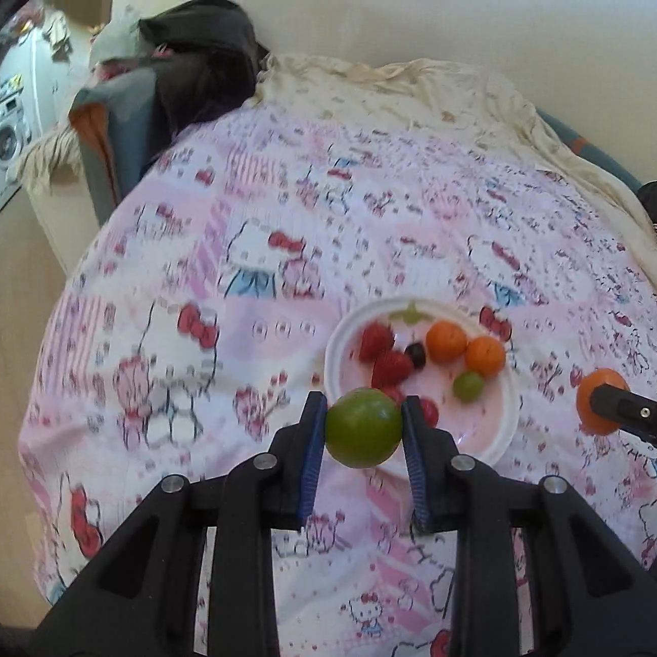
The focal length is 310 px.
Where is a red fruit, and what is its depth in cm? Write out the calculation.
Location: (378, 336)
Opposite edges: (374, 361), (380, 323)
Size in pixels = √((380 − 374)² + (361 − 323)²) = 38 px
Physical size ≈ 3.6 cm
Depth = focal length × physical size / size in pixels = 310 × 3.6 / 38 = 29.4 cm
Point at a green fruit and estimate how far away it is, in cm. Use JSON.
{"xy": [364, 423], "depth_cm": 10.7}
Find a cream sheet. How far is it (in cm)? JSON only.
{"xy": [460, 101], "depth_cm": 105.0}
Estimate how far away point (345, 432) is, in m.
0.11
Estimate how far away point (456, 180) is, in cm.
55.8
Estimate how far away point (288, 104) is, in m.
0.73
